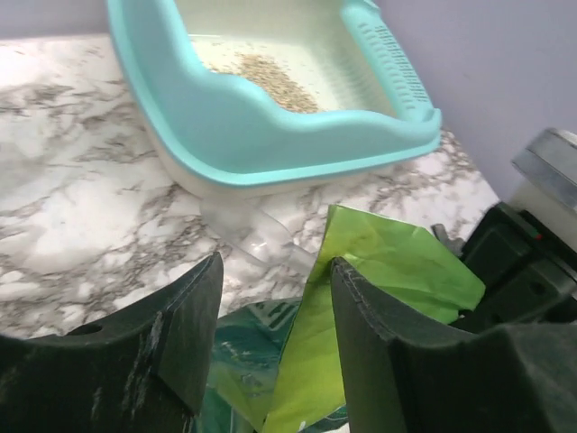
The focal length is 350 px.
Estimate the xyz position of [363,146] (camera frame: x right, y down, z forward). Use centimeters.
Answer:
(9.0, -9.2, 43.5)

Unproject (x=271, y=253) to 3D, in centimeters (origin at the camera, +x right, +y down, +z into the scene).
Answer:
(-2.4, 4.1, 45.1)

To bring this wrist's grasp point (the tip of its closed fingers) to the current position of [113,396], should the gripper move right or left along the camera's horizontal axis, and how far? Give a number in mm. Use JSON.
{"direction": "left", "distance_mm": 24}

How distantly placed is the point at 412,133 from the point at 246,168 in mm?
253

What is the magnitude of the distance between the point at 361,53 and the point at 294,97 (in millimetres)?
141

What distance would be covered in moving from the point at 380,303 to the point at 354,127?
32.2 cm

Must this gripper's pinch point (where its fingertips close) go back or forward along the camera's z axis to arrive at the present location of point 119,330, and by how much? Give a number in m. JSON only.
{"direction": "back", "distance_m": 0.076}

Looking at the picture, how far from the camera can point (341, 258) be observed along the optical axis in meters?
0.14

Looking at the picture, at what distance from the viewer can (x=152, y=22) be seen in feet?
1.06

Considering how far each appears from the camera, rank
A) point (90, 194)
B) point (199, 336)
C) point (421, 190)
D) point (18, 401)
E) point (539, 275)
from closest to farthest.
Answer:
1. point (18, 401)
2. point (199, 336)
3. point (539, 275)
4. point (90, 194)
5. point (421, 190)

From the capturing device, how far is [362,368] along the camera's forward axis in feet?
0.28

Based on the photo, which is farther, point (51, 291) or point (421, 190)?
point (421, 190)

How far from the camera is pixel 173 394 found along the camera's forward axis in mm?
88

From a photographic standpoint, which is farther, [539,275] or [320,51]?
[320,51]

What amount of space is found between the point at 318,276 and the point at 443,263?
74 mm

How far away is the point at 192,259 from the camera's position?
40.4 centimetres

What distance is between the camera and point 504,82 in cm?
71.1

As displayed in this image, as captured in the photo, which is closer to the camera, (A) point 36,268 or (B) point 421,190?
(A) point 36,268

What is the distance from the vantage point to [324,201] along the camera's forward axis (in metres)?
0.53

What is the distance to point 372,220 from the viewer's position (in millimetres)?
156

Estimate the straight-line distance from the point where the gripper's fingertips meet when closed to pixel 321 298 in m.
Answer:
0.03

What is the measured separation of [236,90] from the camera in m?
0.29

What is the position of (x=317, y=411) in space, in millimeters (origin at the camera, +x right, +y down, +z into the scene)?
(14, 99, 182)

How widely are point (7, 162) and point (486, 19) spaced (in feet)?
2.72

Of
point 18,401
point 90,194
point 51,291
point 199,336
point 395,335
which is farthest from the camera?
point 90,194

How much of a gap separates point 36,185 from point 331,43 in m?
0.53

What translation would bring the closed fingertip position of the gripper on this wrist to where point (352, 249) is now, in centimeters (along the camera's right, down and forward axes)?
(3.4, -0.6, 0.7)
